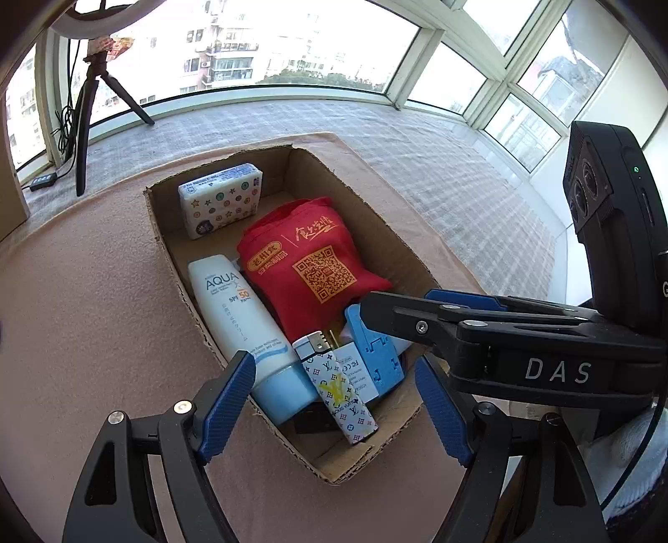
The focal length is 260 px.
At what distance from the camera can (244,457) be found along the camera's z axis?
5.88 inches

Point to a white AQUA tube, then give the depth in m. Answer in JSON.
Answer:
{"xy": [234, 318], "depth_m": 0.167}

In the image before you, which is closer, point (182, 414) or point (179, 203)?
point (182, 414)

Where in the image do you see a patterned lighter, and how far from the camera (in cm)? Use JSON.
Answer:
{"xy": [338, 393], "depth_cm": 15.8}

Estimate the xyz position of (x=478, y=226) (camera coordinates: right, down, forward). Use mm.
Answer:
(273, -113, 430)

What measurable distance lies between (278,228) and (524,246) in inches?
22.50

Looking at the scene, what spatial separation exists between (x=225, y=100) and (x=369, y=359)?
1.704 feet

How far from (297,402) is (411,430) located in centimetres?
12.0

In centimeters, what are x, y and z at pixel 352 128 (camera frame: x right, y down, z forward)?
(3.5, -32.6, 46.6)

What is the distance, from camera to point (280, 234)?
0.664ft

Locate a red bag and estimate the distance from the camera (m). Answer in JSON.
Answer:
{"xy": [309, 259], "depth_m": 0.188}

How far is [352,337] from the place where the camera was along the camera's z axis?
7.66 inches

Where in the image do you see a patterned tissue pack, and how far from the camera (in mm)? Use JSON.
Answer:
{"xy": [221, 201], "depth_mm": 199}

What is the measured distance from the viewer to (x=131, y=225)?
0.673ft

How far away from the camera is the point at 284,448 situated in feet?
0.532

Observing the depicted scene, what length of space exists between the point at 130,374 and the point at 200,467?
16.0 centimetres

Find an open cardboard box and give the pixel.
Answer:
(164,238)

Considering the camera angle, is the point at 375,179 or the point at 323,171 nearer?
the point at 323,171

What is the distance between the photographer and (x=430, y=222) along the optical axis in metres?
0.370

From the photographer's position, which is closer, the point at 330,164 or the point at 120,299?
the point at 120,299

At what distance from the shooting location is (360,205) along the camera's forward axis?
23.1 cm

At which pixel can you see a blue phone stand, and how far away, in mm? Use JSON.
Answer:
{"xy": [376, 351], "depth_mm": 198}

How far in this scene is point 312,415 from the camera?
17.4cm
